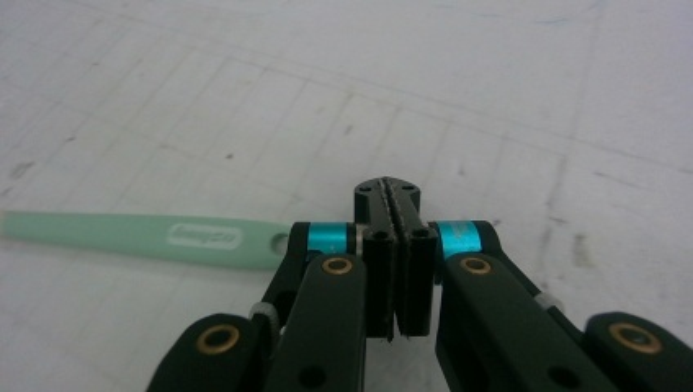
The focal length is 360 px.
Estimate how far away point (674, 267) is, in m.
0.10
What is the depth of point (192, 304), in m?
0.11
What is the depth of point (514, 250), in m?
0.11
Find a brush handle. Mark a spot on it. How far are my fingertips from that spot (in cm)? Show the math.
Where the fingertips would meet: at (374, 216), depth ~ 11.2 cm
Brush handle: at (229, 242), depth ~ 11.6 cm
Ahead = object depth - fingertip depth = 11.6 - 11.2 = 0.4 cm
Right of the fingertips ~ -4.7 cm
Down from the fingertips ~ 0.9 cm
Total distance = sqrt(ahead**2 + right**2 + down**2) = sqrt(0.4**2 + (-4.7)**2 + 0.9**2) = 4.8 cm
